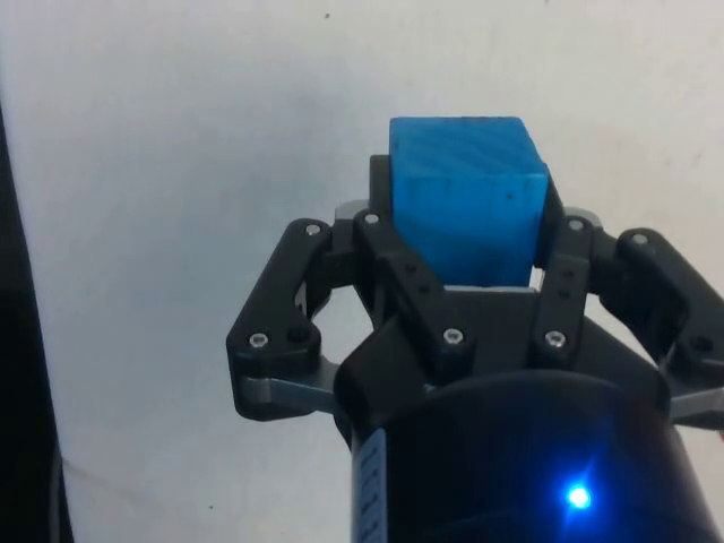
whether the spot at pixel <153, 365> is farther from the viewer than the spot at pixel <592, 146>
yes

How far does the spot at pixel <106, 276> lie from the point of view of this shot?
45.7 cm

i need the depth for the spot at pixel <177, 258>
44.8 cm

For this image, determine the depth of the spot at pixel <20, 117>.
39.7 cm

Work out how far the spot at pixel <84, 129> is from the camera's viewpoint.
40.1 cm

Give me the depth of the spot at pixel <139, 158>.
41.1 cm

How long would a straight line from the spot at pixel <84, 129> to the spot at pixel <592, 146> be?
29.4 cm

